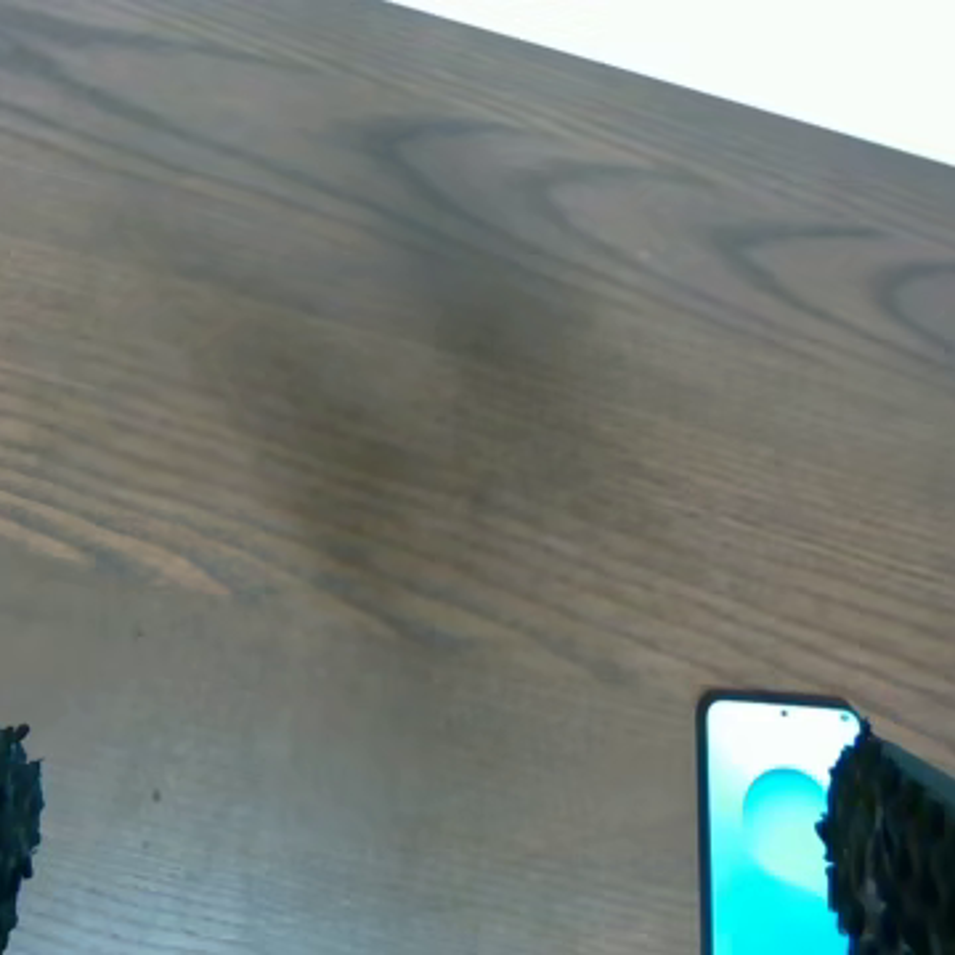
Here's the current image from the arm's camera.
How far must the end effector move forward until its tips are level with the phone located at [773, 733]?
around 21.8 centimetres
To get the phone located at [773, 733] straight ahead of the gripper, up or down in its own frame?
down
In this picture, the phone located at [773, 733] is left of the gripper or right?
right
